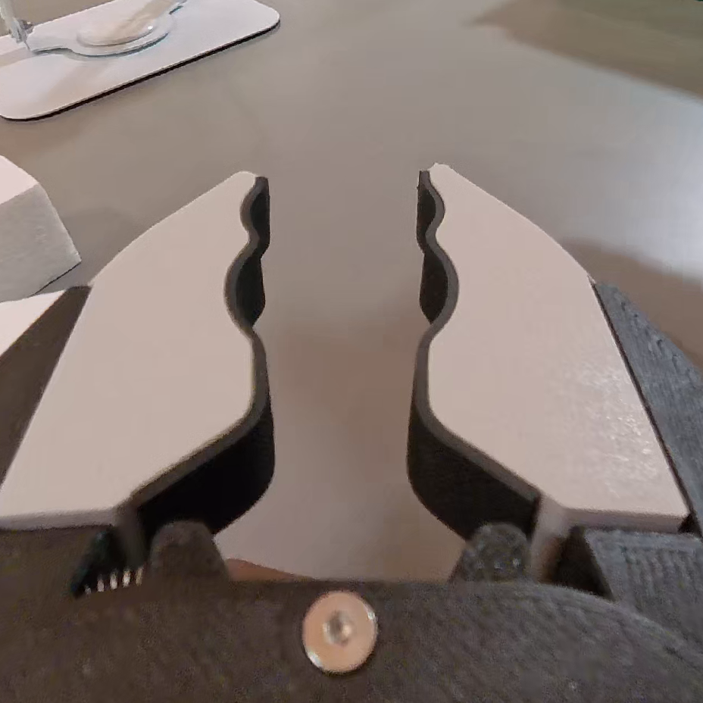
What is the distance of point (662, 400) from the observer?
77mm

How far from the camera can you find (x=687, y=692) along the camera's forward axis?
2.11 inches

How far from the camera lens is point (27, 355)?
0.270 feet

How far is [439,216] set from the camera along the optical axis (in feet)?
0.345

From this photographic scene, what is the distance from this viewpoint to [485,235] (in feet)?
0.332

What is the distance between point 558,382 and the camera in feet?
0.260

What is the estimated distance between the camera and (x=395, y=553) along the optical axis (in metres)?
0.201

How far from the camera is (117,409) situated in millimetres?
76

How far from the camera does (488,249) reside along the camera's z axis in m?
0.099
